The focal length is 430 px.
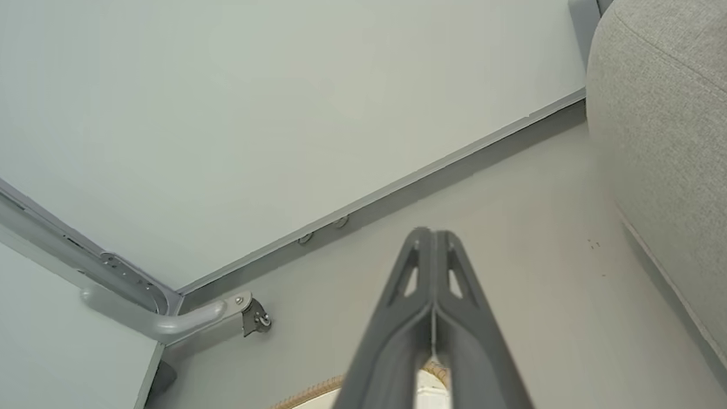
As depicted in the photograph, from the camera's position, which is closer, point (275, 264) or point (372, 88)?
point (372, 88)

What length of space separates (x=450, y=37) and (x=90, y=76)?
0.53 metres

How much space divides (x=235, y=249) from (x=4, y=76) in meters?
0.45

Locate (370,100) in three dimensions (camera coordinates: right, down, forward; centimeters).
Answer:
(1.2, -16.7, 69.3)

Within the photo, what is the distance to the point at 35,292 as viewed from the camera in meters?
0.72

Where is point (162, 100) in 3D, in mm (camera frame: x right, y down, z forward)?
(-304, -159, 693)

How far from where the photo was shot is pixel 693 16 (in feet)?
0.86

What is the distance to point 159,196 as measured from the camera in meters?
0.81

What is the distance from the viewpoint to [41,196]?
2.646 ft

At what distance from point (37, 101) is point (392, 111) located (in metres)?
0.54

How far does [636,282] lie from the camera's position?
0.50 meters

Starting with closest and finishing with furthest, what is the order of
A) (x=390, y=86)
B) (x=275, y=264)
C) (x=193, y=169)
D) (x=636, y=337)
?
(x=636, y=337), (x=390, y=86), (x=193, y=169), (x=275, y=264)

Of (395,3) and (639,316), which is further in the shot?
(395,3)

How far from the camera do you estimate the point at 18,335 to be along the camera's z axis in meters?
0.67

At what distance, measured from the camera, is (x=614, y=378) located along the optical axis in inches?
17.55

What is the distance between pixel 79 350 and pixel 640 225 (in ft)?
2.73

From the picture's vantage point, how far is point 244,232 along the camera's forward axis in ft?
2.85

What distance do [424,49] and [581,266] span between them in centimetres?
39.1

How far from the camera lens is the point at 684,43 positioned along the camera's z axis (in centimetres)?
26.2

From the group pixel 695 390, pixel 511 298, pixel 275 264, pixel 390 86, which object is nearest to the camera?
pixel 695 390

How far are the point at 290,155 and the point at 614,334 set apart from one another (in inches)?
22.10

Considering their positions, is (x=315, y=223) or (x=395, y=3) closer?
(x=395, y=3)

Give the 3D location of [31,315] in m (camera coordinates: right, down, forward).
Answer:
(-0.503, 0.169, 0.702)
